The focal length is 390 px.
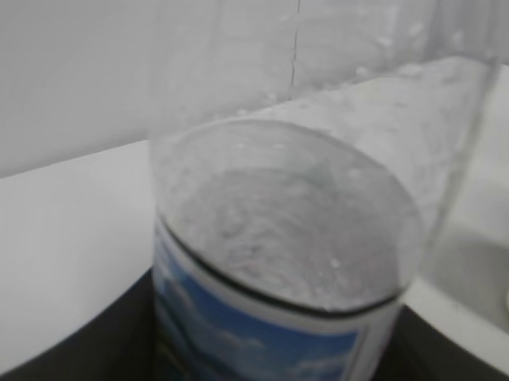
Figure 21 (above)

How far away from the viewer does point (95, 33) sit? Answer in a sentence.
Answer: Relative to the camera, point (95, 33) sits at a depth of 321 mm.
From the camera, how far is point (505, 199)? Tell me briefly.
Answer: Measured from the camera, point (505, 199) is 303 mm away.
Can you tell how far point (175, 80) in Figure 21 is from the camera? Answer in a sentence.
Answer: The z-distance from the camera to point (175, 80) in Figure 21 is 378 mm.
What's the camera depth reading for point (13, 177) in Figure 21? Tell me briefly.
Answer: Point (13, 177) in Figure 21 is at a depth of 325 mm.
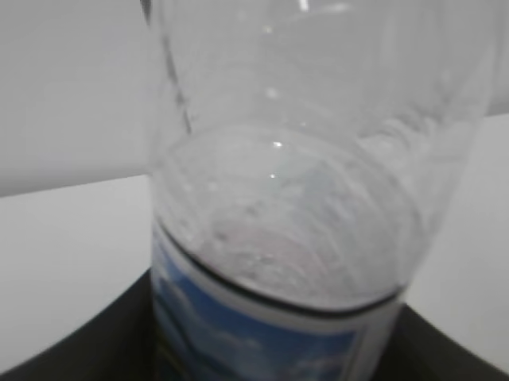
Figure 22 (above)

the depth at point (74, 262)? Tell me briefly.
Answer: The z-distance from the camera to point (74, 262) is 293 mm.
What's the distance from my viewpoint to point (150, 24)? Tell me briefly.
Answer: The z-distance from the camera to point (150, 24) is 312 mm.
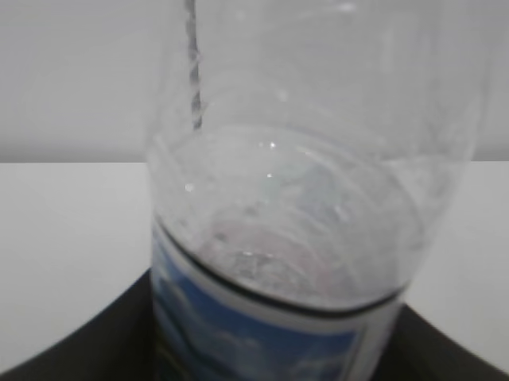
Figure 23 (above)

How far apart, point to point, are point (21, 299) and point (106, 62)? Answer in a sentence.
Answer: The direct distance between point (21, 299) and point (106, 62) works out to 192 mm.
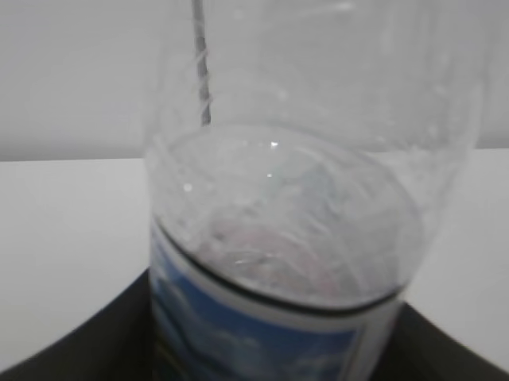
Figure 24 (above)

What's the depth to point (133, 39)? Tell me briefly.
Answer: The camera is separated from point (133, 39) by 308 mm.
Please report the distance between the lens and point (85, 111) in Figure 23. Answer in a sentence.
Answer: Looking through the camera, point (85, 111) in Figure 23 is about 352 mm away.
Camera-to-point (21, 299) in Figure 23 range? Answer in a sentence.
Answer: Measured from the camera, point (21, 299) in Figure 23 is 232 mm away.
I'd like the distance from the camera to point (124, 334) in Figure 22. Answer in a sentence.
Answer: The camera sees point (124, 334) in Figure 22 at a depth of 79 mm.
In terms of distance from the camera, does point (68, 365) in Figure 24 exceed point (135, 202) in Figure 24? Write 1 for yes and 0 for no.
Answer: 0
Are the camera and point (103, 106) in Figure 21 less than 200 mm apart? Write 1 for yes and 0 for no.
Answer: 0
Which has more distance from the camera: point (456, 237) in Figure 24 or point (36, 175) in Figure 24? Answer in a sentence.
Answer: Seen from the camera, of point (36, 175) in Figure 24 and point (456, 237) in Figure 24 the further one is point (36, 175) in Figure 24.
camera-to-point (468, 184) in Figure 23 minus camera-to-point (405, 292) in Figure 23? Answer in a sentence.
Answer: The depth gap between point (405, 292) in Figure 23 and the farther point (468, 184) in Figure 23 is 100 mm.
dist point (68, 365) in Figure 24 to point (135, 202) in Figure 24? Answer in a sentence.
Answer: Going straight from point (68, 365) in Figure 24 to point (135, 202) in Figure 24 covers 231 mm.
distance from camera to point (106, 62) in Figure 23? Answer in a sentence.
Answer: Looking through the camera, point (106, 62) in Figure 23 is about 325 mm away.
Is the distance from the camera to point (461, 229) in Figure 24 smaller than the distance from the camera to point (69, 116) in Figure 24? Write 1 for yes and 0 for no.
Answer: 1
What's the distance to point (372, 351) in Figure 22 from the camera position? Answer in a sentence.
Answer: Relative to the camera, point (372, 351) in Figure 22 sits at a depth of 93 mm.
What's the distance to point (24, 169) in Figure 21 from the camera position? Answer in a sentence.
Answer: Looking through the camera, point (24, 169) in Figure 21 is about 333 mm away.
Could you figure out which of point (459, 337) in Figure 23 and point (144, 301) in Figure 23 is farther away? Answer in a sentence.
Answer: Seen from the camera, of point (459, 337) in Figure 23 and point (144, 301) in Figure 23 the further one is point (459, 337) in Figure 23.
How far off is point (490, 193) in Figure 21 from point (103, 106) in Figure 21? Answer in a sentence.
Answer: In the real scene, point (103, 106) in Figure 21 and point (490, 193) in Figure 21 are separated by 332 mm, point to point.
